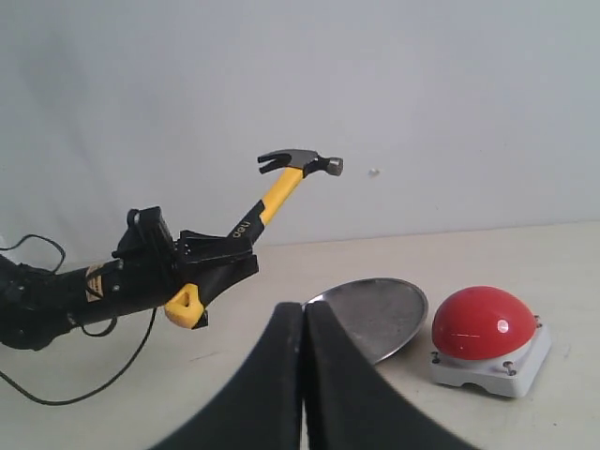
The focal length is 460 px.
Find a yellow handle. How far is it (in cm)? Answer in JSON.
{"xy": [182, 314], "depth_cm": 43.9}
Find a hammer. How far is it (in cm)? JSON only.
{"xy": [204, 286], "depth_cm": 45.3}
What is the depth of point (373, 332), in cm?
56.9
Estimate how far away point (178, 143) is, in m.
0.98
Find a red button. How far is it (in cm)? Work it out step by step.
Location: (482, 322)
Edges: (484, 286), (484, 358)
Span in pixels = 358 - 286 = 72 px
Real span ~ 6.9 cm
Depth = focal length * real span / span in pixels = 460 * 6.9 / 72 = 44.1 cm
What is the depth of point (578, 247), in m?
0.58
